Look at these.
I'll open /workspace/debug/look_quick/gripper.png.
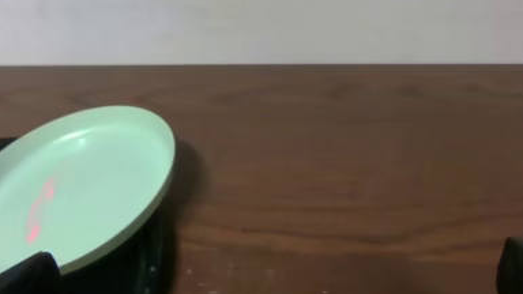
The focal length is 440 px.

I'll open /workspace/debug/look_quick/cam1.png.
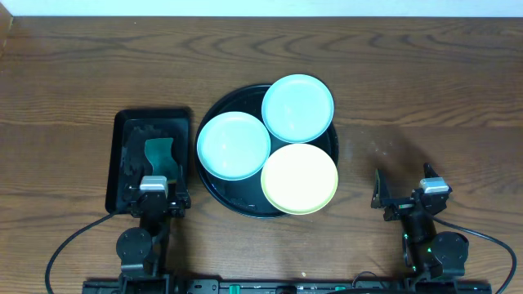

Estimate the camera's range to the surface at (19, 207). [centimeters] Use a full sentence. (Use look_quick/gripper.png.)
From where the picture was taken, the surface at (19, 207) is about 36.8cm away.
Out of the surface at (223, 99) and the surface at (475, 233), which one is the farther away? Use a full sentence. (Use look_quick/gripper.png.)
Comparing the surface at (475, 233) and the surface at (223, 99), the more distant object is the surface at (223, 99).
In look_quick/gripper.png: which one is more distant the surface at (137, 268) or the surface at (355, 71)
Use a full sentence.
Of the surface at (137, 268) and the surface at (355, 71), the more remote from the camera is the surface at (355, 71).
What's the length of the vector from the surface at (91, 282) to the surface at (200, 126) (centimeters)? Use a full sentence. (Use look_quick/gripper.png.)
The 3D distance between the surface at (91, 282) and the surface at (200, 126) comes to 21.8cm.
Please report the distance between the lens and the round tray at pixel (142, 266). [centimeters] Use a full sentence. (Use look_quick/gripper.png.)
The image puts the round tray at pixel (142, 266) at a depth of 31.0cm.
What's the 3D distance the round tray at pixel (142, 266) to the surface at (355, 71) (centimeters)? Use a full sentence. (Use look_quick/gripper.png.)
Going straight from the round tray at pixel (142, 266) to the surface at (355, 71) covers 39.2cm.
